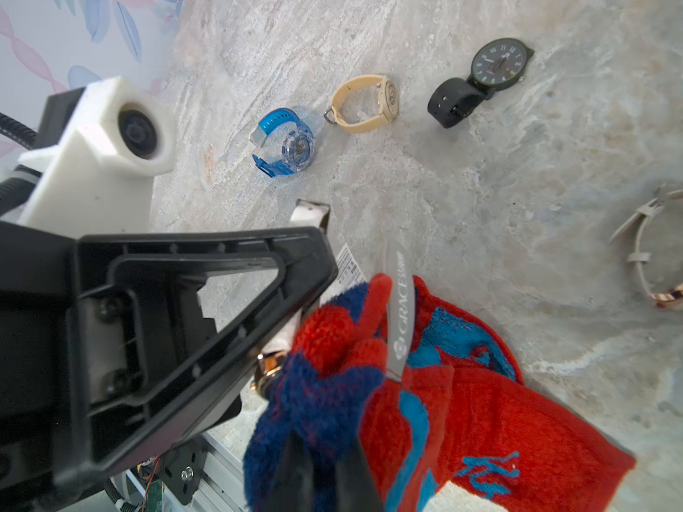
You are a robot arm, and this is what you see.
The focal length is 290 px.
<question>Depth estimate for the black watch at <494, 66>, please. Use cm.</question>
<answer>Approx. 23.5 cm.</answer>
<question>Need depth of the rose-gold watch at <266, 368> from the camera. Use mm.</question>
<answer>Approx. 88 mm.</answer>
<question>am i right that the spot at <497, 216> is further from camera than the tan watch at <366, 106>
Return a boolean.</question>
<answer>False</answer>
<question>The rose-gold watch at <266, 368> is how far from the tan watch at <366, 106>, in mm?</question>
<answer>Approx. 281 mm.</answer>
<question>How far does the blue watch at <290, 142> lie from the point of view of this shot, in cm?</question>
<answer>Approx. 29.5 cm.</answer>
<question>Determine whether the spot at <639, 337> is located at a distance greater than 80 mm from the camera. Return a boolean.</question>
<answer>True</answer>
